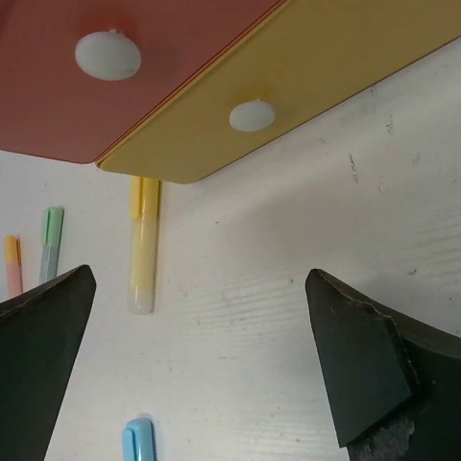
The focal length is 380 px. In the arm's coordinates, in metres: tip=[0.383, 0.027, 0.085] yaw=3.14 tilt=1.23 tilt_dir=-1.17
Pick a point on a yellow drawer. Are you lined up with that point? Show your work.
Yellow drawer: pixel (318, 52)
Spot straight below the gripper: (302, 282)
Offset right in the picture ≈ 0.046 m
Offset up in the picture ≈ 0.086 m
Picture right, in the arm's axes = (cos(yaw), sin(yaw)) = (cos(3.14), sin(3.14)) = (-1.000, 0.002)
Picture up, in the arm's axes = (-sin(yaw), cos(yaw)) = (-0.002, -1.000)
Move = offset right × picture right + offset up × picture up = 0.046 × (-1.000, 0.002) + 0.086 × (-0.002, -1.000) = (-0.046, -0.086) m
Target = tip + move = (0.383, 0.027) + (-0.046, -0.086) = (0.337, -0.059) m
Length of the move = √((-0.046)² + (-0.086)²) = 0.098 m
Lined up (within 0.02 m)? 0.098 ≥ 0.02, so no
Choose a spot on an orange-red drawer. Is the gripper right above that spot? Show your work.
Orange-red drawer: pixel (24, 98)
Spot straight below the gripper: (302, 282)
Offset right in the picture ≈ -0.038 m
Offset up in the picture ≈ 0.070 m
Picture right, in the arm's axes = (cos(yaw), sin(yaw)) = (cos(3.14), sin(3.14)) = (-1.000, 0.002)
Picture up, in the arm's axes = (-sin(yaw), cos(yaw)) = (-0.002, -1.000)
Move = offset right × picture right + offset up × picture up = -0.038 × (-1.000, 0.002) + 0.070 × (-0.002, -1.000) = (0.038, -0.070) m
Target = tip + move = (0.383, 0.027) + (0.038, -0.070) = (0.421, -0.043) m
Length of the move = √(0.038² + (-0.070)²) = 0.080 m
Lined up (within 0.02 m)? 0.080 ≥ 0.02, so no
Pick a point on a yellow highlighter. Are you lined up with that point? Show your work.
Yellow highlighter: pixel (143, 189)
Spot straight below the gripper: (302, 282)
Offset right in the picture ≈ -0.131 m
Offset up in the picture ≈ 0.074 m
Picture right, in the arm's axes = (cos(yaw), sin(yaw)) = (cos(3.14), sin(3.14)) = (-1.000, 0.002)
Picture up, in the arm's axes = (-sin(yaw), cos(yaw)) = (-0.002, -1.000)
Move = offset right × picture right + offset up × picture up = -0.131 × (-1.000, 0.002) + 0.074 × (-0.002, -1.000) = (0.131, -0.074) m
Target = tip + move = (0.383, 0.027) + (0.131, -0.074) = (0.514, -0.047) m
Length of the move = √(0.131² + (-0.074)²) = 0.150 m
Lined up (within 0.02 m)? 0.150 ≥ 0.02, so no
